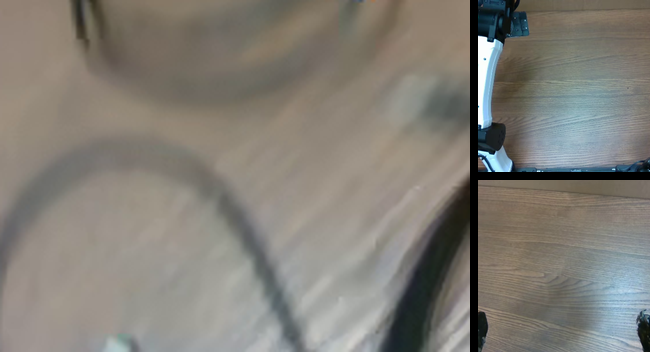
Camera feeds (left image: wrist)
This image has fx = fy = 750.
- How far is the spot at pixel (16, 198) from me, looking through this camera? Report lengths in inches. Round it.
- About 13 inches from the camera.
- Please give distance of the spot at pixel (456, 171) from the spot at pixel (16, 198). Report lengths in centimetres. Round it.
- It comes to 18 centimetres.
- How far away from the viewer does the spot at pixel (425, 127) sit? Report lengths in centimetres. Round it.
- About 27 centimetres from the camera.
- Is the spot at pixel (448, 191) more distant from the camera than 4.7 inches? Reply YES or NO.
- YES
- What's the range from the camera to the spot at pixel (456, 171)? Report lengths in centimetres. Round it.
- 26 centimetres, roughly.
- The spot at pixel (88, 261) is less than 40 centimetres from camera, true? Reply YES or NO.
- YES
